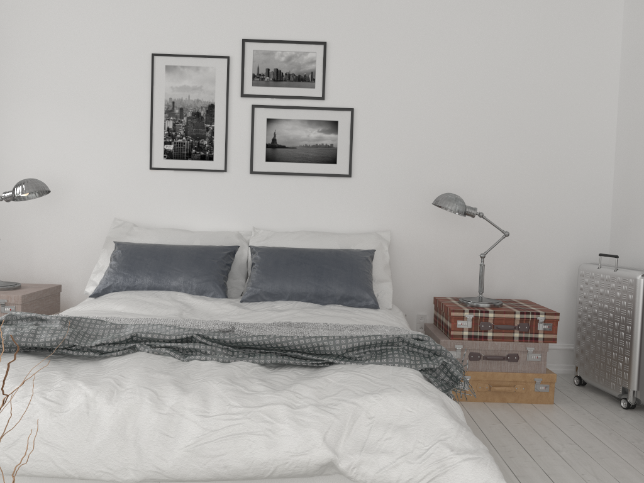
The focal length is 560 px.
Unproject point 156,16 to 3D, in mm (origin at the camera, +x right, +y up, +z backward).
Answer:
(-1158, 1581, -3911)

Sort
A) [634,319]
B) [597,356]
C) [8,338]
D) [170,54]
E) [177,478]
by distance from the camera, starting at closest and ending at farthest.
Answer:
[177,478], [8,338], [634,319], [597,356], [170,54]

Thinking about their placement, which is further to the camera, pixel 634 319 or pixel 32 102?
pixel 32 102

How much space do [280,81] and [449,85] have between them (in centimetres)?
120

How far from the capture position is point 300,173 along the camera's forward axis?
396cm

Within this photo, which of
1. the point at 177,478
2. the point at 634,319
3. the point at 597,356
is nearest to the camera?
the point at 177,478

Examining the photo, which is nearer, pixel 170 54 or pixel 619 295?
pixel 619 295

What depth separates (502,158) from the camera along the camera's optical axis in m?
3.97

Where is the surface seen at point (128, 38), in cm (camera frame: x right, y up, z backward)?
(-136, 143, -392)

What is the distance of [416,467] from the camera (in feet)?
5.32

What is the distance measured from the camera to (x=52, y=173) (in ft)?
13.0

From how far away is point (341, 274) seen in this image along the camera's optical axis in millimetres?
3365

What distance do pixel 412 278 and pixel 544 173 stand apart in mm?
1198

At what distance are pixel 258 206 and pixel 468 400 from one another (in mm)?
1906

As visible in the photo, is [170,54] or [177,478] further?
[170,54]

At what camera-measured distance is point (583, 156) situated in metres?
3.98

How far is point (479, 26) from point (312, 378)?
3.05m

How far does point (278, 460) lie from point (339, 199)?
2.54 meters

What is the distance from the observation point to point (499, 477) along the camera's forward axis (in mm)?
1586

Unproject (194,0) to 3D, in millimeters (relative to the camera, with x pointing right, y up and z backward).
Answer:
(-892, 1685, -3907)

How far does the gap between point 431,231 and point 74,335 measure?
8.42ft

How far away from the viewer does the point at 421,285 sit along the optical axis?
4014 millimetres

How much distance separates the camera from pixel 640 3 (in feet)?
12.2
